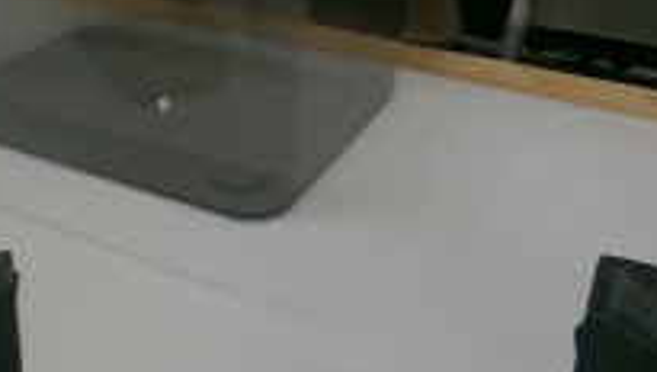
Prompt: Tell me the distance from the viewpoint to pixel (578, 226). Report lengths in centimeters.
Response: approximately 30.6 cm

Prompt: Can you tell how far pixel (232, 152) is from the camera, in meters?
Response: approximately 0.274 m

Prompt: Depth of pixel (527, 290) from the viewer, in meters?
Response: approximately 0.266 m

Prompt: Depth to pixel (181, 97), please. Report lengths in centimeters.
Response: approximately 27.2 cm

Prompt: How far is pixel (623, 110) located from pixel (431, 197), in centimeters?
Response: approximately 15.3 cm

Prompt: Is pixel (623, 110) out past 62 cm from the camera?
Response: no

